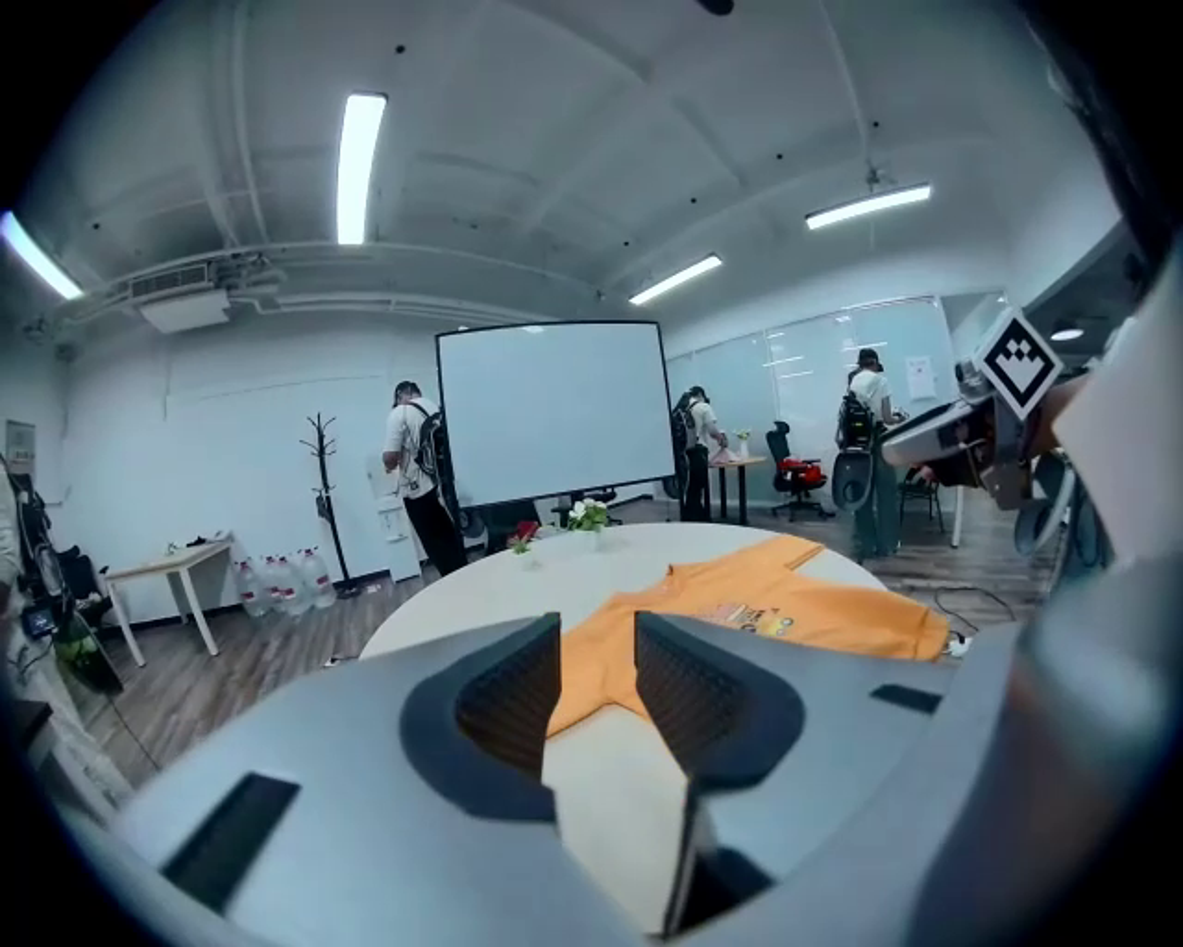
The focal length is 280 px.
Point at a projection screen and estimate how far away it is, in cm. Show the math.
Pixel: (551, 405)
Edges: (545, 323), (565, 492)
Apparent span = sqrt((565 - 545)^2 + (492 - 323)^2) = 170 px
Physical span ≈ 87.7 cm
Distance from the camera = focal length * physical span / apparent span = 280 * 87.7 / 170 = 144.4 cm
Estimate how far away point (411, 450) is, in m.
1.616
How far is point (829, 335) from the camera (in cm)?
249.2
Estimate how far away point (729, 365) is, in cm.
350.2
